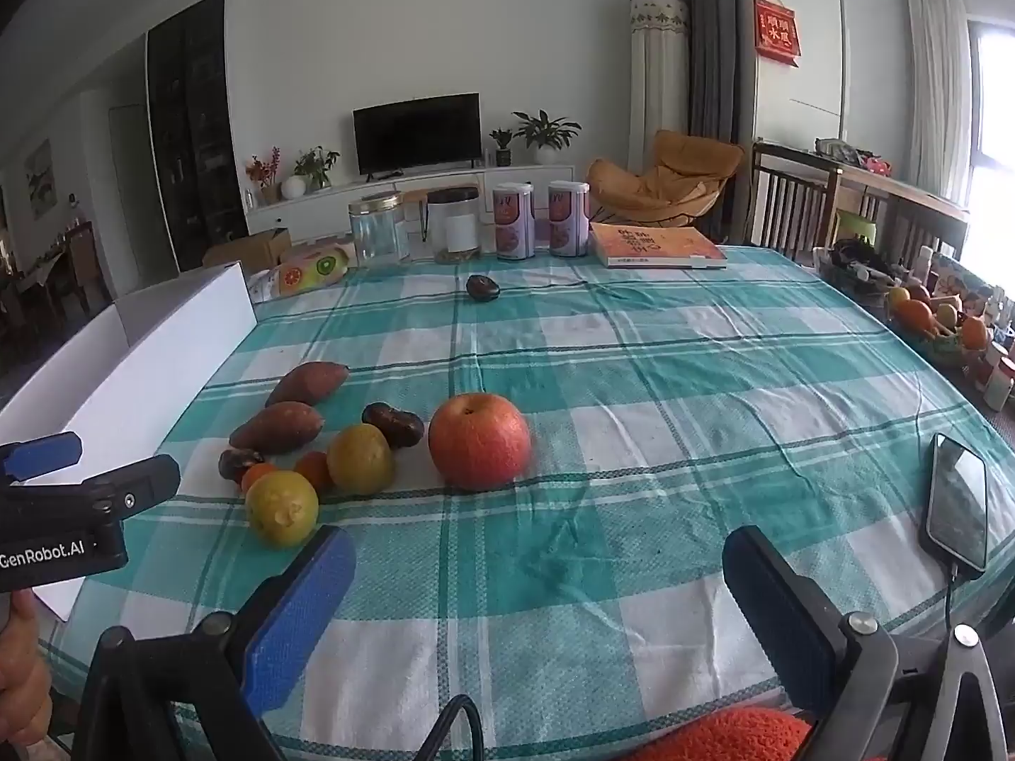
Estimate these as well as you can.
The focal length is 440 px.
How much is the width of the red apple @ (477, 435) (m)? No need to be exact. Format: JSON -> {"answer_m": 0.07}
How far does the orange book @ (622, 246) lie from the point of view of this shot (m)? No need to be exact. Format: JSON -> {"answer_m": 0.65}
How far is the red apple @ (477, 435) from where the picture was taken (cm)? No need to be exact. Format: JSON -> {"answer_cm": 26}
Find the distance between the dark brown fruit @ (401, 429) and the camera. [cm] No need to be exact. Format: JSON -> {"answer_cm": 31}
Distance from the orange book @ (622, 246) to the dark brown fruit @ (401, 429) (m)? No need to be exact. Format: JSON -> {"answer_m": 0.49}
